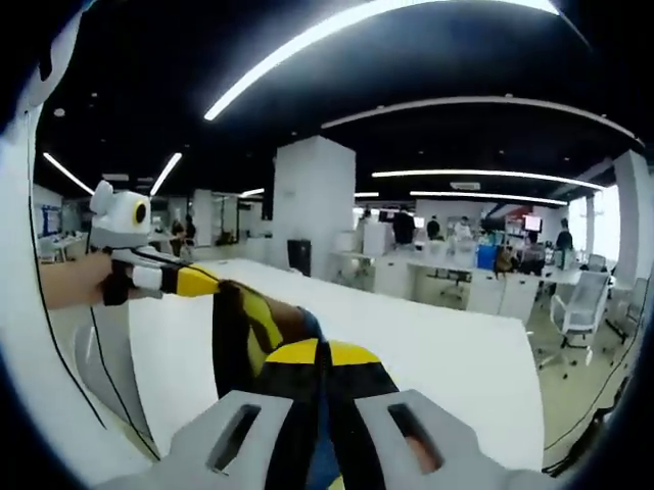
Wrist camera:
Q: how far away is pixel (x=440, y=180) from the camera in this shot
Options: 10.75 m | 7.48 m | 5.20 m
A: 5.20 m
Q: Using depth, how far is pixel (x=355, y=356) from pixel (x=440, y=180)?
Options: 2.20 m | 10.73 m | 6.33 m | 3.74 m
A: 6.33 m
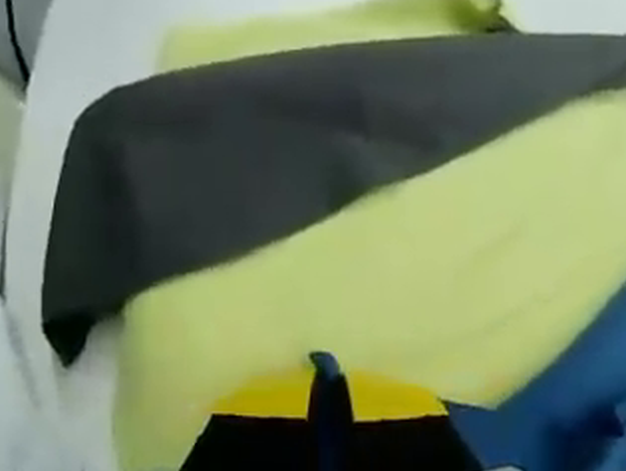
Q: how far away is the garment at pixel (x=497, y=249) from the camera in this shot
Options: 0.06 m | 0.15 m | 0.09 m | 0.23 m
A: 0.15 m
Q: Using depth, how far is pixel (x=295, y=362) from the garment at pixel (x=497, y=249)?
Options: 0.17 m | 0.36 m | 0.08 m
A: 0.08 m
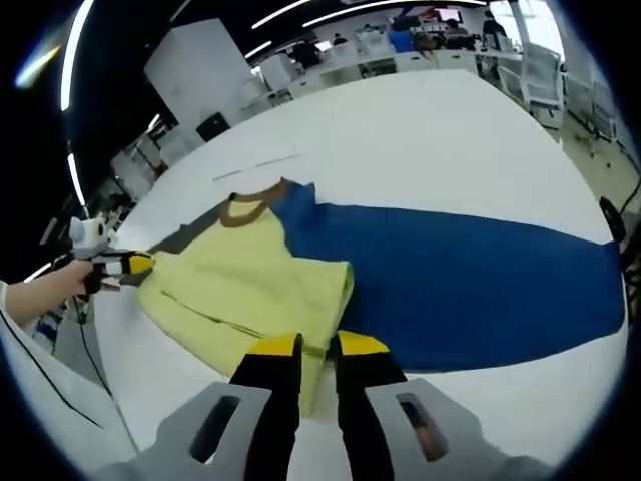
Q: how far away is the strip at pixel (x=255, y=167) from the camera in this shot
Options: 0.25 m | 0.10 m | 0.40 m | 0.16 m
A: 0.40 m
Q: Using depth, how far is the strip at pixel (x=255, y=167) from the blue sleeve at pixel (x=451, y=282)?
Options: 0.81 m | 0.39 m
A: 0.39 m
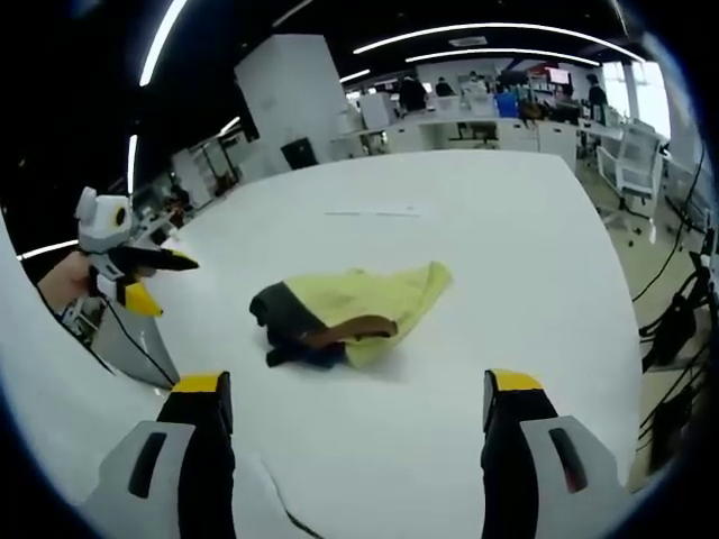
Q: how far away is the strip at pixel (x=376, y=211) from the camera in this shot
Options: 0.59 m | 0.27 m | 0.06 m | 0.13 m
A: 0.59 m
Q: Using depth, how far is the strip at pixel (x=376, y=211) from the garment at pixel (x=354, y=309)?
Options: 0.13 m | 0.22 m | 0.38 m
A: 0.38 m
